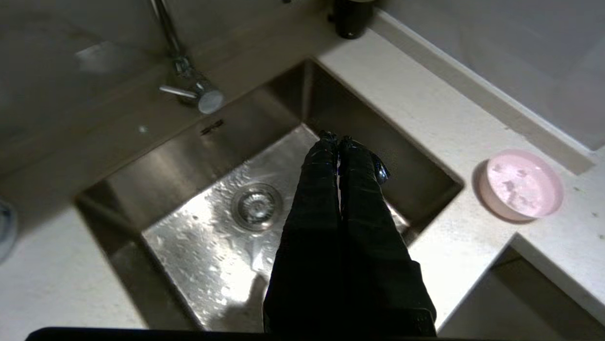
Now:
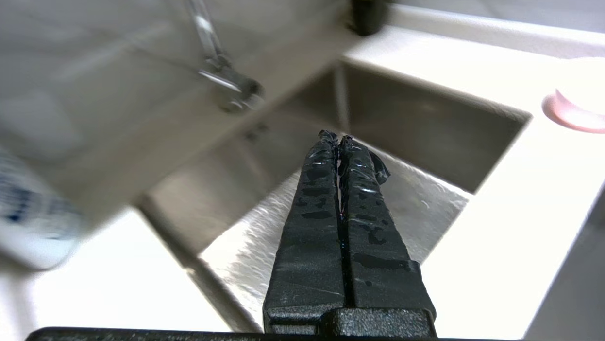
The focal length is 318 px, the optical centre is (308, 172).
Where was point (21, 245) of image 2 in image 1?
out of view
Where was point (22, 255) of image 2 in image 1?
out of view
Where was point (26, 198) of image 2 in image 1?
out of view
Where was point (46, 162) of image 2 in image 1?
out of view
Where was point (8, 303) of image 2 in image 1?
out of view
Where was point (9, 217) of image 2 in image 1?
out of view
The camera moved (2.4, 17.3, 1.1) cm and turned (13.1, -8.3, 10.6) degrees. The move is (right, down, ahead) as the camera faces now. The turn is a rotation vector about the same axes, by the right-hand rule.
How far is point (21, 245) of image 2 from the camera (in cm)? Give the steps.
Same point in image 1: out of view, so can't triangulate
Estimated depth ≈ 38.2 cm
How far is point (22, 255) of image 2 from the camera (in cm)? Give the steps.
Same point in image 1: out of view, so can't triangulate
Estimated depth ≈ 39.0 cm
